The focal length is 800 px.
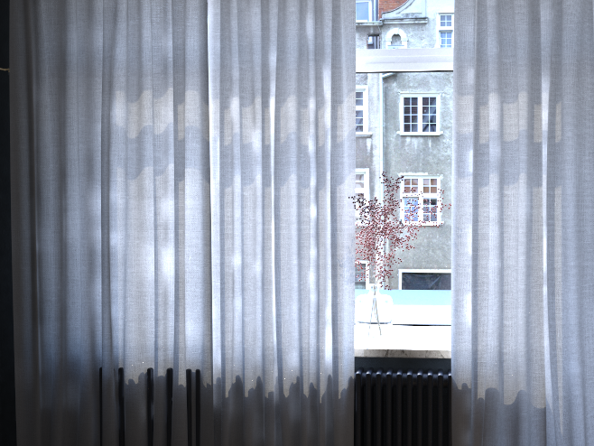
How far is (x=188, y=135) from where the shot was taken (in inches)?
147

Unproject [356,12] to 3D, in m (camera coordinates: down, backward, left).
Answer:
(-1.03, -3.93, -0.29)

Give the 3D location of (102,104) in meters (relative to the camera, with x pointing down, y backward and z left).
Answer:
(-0.54, -3.75, 0.88)

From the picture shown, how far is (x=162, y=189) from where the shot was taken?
3724 millimetres

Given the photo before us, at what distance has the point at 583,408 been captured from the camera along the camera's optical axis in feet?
11.0

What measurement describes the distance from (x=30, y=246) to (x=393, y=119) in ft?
5.97

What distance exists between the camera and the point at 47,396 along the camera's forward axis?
3871 mm

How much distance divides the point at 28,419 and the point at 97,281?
0.73 meters

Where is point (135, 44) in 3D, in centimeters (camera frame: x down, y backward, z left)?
(-81, -371, 73)

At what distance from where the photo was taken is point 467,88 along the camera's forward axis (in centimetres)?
345

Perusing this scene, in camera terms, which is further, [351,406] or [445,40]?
[445,40]

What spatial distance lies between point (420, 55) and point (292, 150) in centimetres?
82

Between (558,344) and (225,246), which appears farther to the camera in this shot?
(225,246)

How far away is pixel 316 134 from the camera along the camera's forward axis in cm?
353

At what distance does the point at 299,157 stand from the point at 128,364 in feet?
4.06

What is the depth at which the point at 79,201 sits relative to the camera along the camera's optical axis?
377 centimetres

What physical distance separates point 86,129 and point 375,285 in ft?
4.97

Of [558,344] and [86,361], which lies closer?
[558,344]

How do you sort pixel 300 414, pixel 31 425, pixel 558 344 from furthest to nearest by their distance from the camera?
pixel 31 425 → pixel 300 414 → pixel 558 344

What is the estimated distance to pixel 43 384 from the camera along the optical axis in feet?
12.7

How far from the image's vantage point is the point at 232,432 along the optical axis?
3.67m

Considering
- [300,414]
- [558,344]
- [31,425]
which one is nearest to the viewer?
[558,344]

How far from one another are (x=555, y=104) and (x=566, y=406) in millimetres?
1297
